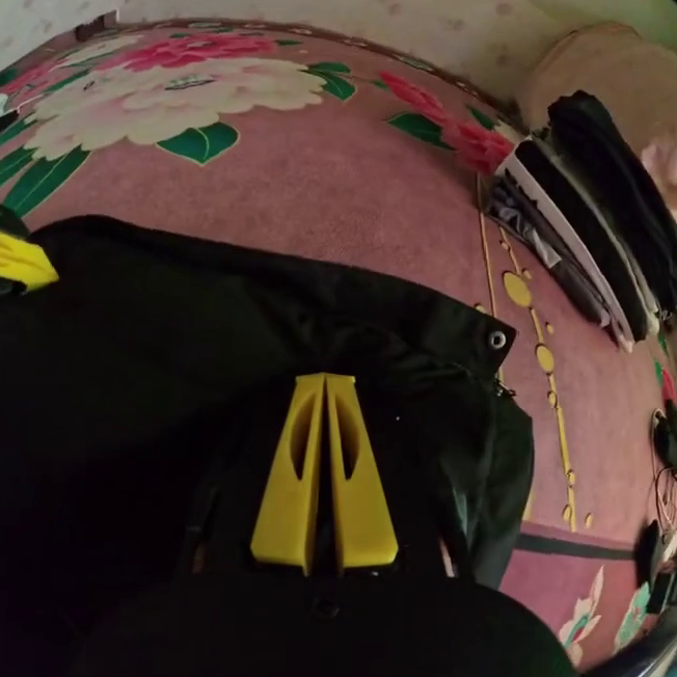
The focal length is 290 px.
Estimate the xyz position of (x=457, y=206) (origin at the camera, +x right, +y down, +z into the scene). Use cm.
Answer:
(17.2, -19.5, 38.7)

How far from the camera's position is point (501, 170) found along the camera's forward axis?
383 millimetres

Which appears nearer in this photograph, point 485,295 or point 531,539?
point 531,539

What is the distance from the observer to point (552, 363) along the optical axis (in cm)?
30.5

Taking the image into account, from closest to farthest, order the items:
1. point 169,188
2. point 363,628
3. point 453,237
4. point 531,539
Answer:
point 363,628, point 531,539, point 169,188, point 453,237

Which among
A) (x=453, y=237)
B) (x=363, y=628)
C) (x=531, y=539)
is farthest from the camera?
(x=453, y=237)

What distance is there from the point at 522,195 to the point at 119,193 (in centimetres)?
52.4

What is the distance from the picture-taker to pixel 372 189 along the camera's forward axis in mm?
342

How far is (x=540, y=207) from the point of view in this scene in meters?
0.358

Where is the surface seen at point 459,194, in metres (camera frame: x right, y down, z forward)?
(0.186, -0.226, 0.407)

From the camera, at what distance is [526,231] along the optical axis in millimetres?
393

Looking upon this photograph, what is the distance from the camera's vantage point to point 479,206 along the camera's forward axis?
41.2cm

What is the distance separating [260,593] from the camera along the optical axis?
39 mm

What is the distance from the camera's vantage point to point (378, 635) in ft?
0.107

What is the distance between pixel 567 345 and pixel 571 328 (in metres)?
0.042

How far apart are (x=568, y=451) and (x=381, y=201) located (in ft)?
1.196

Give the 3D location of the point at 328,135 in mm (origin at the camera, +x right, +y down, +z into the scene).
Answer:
(-11, -305, 384)

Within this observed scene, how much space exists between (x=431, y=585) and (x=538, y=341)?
35.7 centimetres

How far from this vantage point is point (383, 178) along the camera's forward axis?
36.3cm

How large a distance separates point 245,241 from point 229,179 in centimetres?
10.3

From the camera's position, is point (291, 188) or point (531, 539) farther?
point (291, 188)

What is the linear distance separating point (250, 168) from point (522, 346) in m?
0.371

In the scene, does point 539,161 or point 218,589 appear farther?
point 539,161
